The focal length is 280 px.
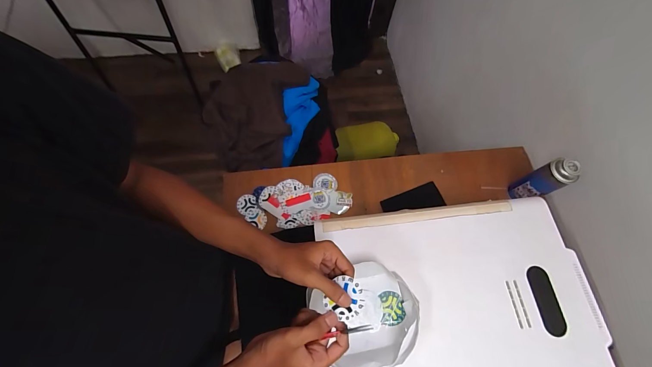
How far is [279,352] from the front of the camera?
0.348m

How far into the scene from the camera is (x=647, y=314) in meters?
0.633

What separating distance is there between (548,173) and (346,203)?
19.61 inches

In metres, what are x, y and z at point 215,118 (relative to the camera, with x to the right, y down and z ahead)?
(-0.374, -0.221, 0.955)

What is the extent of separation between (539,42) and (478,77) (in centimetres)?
28.8

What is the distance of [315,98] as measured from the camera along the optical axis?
1028 mm

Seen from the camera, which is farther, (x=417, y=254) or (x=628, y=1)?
(x=628, y=1)

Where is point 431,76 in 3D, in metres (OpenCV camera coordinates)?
(0.610, -0.618, 1.635)

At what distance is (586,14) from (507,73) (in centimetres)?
34.9

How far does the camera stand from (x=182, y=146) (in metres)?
1.722

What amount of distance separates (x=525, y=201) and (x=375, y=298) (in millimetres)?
394

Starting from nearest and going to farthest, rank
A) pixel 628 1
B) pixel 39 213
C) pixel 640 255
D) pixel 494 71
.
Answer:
1. pixel 39 213
2. pixel 640 255
3. pixel 628 1
4. pixel 494 71

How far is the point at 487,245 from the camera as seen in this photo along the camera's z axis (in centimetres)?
56.8

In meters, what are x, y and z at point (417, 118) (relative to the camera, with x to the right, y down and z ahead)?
(0.609, -0.437, 1.888)

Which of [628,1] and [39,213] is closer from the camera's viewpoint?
[39,213]

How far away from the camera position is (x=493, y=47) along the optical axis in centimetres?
133.1

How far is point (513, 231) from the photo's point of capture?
0.579m

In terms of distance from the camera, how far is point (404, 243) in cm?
57.4

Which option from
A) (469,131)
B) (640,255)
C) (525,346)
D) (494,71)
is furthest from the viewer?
(469,131)

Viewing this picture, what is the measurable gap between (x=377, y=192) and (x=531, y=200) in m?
0.351

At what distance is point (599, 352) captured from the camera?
0.502 metres

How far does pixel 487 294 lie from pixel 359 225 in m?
0.273

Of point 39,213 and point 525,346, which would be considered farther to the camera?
point 525,346
